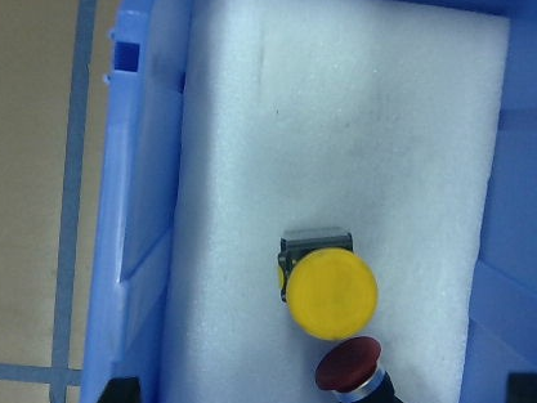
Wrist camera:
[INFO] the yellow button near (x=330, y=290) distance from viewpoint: 250 millimeters
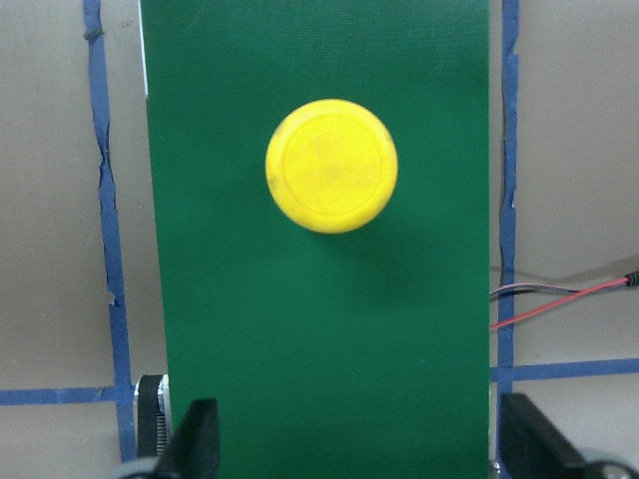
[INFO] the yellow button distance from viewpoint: 160 millimeters
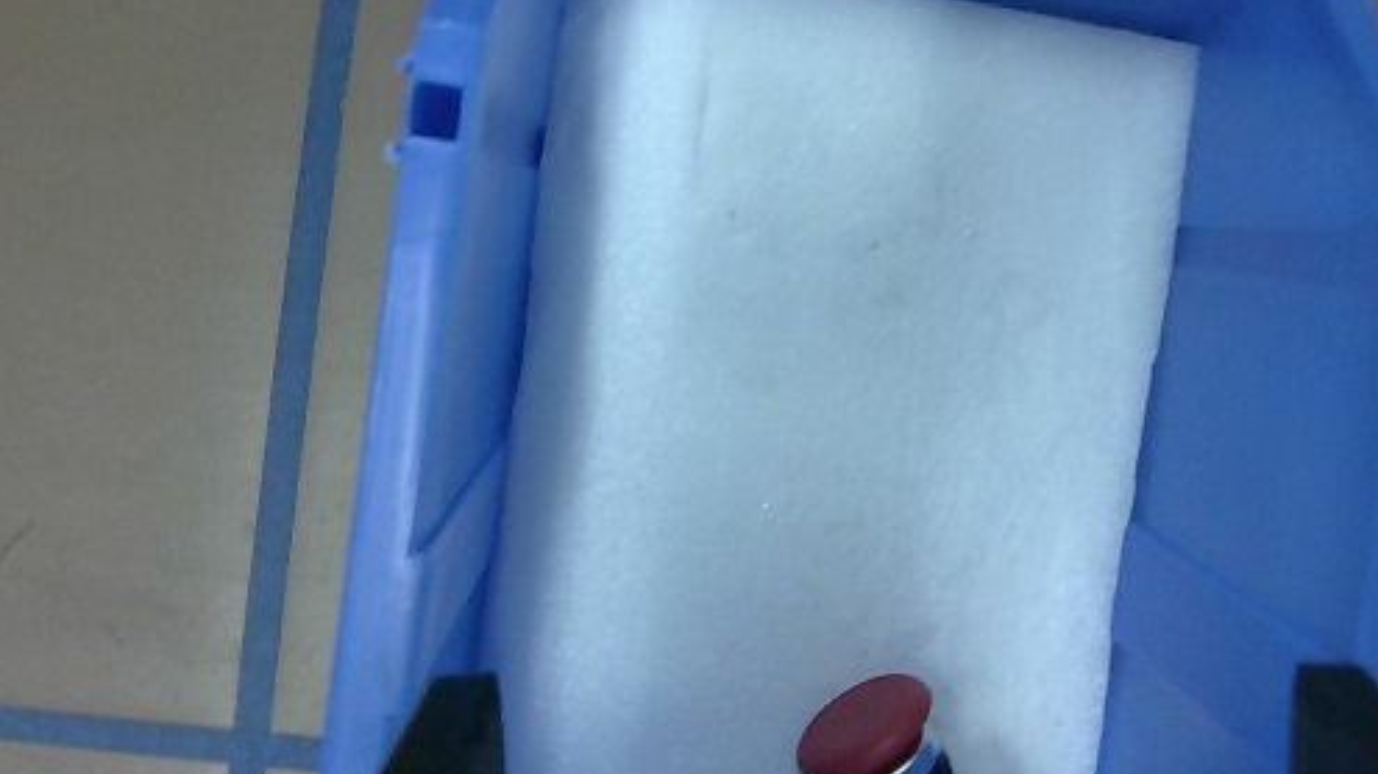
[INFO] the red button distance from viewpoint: 318 millimeters
